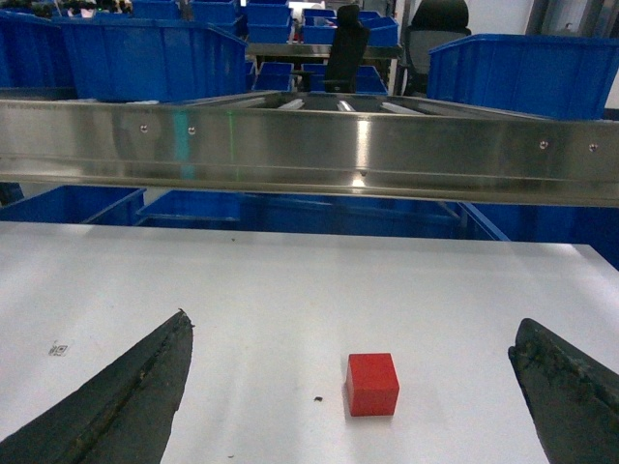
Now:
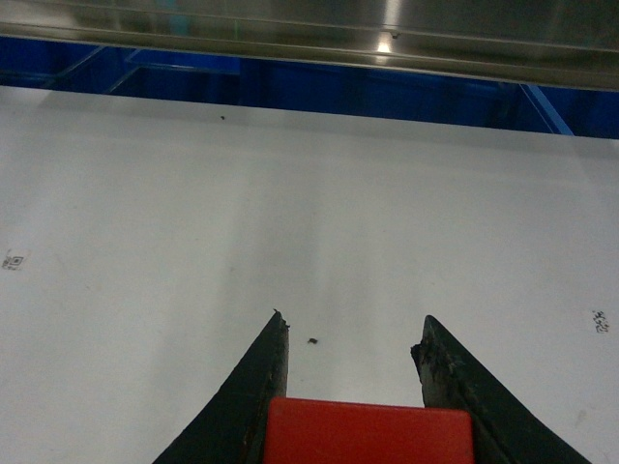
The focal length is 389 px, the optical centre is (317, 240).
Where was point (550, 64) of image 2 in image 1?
[479, 189]
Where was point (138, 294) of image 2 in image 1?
hidden
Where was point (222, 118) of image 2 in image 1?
[233, 240]
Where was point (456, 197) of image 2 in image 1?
[426, 288]
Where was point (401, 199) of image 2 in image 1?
[382, 291]
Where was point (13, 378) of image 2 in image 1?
hidden
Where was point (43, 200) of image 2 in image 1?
[85, 303]
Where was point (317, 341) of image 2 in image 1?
[322, 399]
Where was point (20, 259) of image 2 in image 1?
[65, 347]
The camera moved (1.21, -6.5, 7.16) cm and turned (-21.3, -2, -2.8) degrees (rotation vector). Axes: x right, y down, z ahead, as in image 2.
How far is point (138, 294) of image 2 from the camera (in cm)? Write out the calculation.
In image 1: hidden, so can't triangulate
Depth by eye ≈ 29.2 cm
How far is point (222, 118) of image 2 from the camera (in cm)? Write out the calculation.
In image 1: (233, 240)
Lens distortion: small
Corrected for the turn = (233, 240) rotated by (21.3, 2, 2.8) degrees = (245, 85)
Disparity in y = 85 - 118 = -33 px
Pixels from centre = 85 - 240 = -155 px
Depth = (focal length · move down - pixels from centre · move ahead) / disparity = (389 · (-6.5) - (-155) · 7.16) / (-33) = (-2528.5 - (-1109.8)) / (-33) = -1418.7 / (-33) = 43.0 cm
